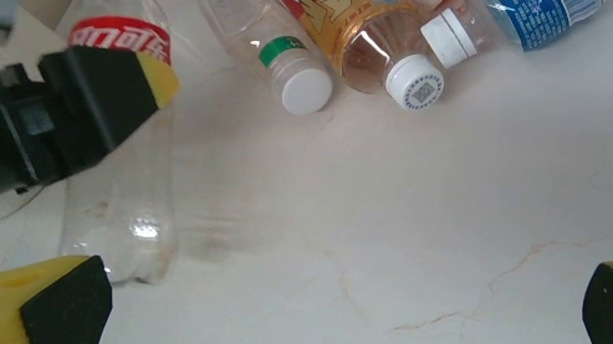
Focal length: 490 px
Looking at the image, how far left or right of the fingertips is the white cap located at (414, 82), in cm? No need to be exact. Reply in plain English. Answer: The left/right gap between the gripper fingers and the white cap located at (414, 82) measures 4 centimeters to the right.
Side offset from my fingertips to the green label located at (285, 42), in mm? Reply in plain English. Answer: To line the gripper up with the green label located at (285, 42), it needs to move 42 millimeters to the left.
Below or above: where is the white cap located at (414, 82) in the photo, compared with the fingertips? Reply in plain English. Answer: In the photo, the white cap located at (414, 82) is above the fingertips.
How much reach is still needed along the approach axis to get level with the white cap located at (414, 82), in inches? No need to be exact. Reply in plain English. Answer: The forward distance from the fingertips along the gripper's axis to the white cap located at (414, 82) is 7 inches.
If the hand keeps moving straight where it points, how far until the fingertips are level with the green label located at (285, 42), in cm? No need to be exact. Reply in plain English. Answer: Moving straight along its axis, the tool tip reaches the level of the green label located at (285, 42) after 26 centimeters.
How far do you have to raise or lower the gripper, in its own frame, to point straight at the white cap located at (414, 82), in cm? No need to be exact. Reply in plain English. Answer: For the arm to point straight at the white cap located at (414, 82), its up/down shift in gripper coordinates is 4 centimeters down.
